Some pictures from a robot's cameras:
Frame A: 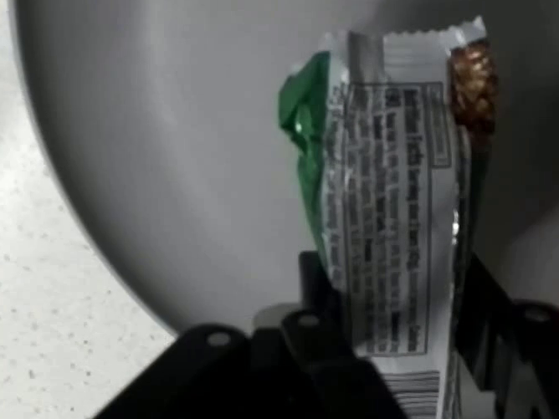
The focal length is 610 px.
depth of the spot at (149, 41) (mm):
180
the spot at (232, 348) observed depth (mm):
116
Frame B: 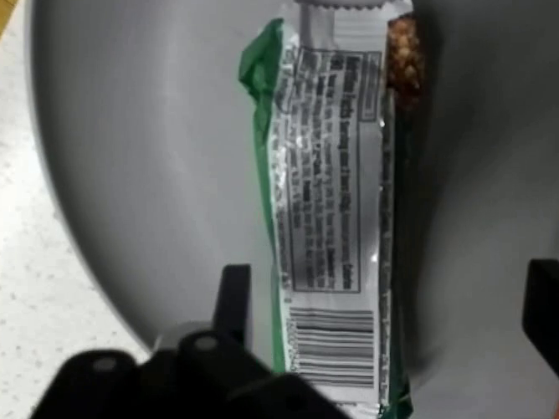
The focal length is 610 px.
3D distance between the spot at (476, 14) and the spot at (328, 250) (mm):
74
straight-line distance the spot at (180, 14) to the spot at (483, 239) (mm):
113
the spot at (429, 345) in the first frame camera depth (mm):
146
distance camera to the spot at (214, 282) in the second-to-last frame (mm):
213
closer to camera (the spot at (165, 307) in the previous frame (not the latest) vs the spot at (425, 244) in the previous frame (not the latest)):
spot at (425, 244) in the previous frame (not the latest)
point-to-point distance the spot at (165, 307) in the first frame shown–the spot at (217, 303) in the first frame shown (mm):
18
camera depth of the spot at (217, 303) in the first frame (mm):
215
